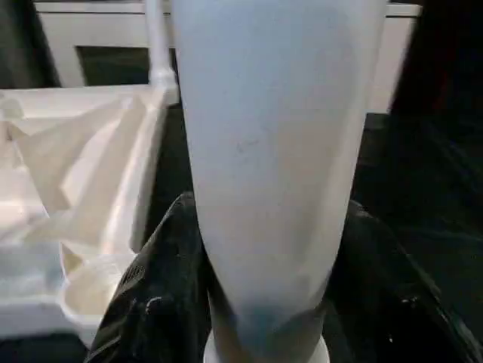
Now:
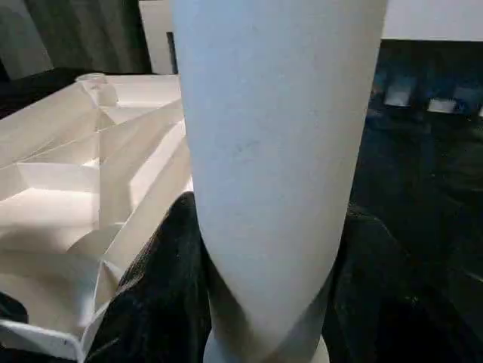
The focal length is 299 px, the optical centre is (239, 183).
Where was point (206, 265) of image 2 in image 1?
on the gripper
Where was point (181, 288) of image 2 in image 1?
on the gripper
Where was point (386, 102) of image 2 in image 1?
hidden
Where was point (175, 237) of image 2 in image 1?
on the gripper
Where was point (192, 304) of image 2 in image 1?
on the gripper
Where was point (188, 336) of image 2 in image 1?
on the gripper
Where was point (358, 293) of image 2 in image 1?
on the gripper
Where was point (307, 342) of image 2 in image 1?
on the gripper
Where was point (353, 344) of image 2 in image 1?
on the gripper
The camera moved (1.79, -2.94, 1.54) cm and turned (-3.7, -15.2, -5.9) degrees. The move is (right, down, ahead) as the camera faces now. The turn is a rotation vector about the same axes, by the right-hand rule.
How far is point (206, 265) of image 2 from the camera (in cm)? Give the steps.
Same point in image 1: it moves with the camera, so can't triangulate
Estimated depth ≈ 7.6 cm
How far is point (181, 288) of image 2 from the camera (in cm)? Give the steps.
Same point in image 1: it moves with the camera, so can't triangulate
Estimated depth ≈ 5.7 cm
